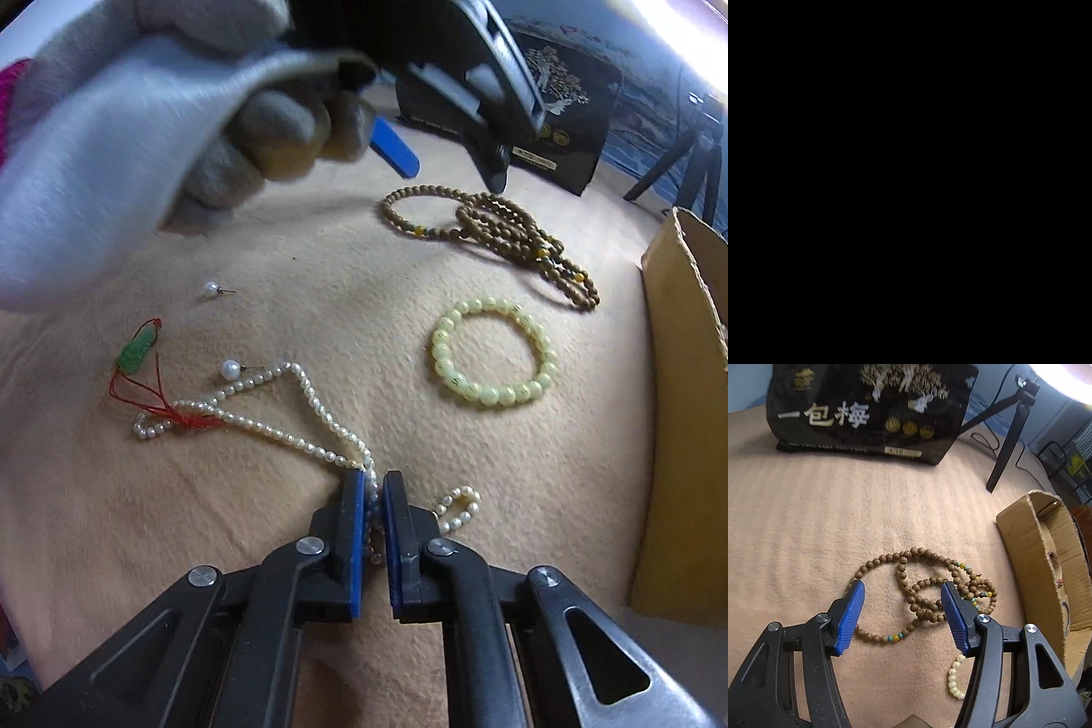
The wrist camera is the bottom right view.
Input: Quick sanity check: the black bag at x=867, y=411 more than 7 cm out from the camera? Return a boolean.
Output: true
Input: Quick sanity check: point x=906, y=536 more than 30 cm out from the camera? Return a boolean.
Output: false
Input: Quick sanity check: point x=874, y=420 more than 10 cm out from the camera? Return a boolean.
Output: true
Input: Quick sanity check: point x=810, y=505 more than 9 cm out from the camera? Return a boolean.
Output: true
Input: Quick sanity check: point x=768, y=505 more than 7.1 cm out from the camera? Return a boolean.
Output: true
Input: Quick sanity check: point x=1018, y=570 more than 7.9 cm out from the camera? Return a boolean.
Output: true
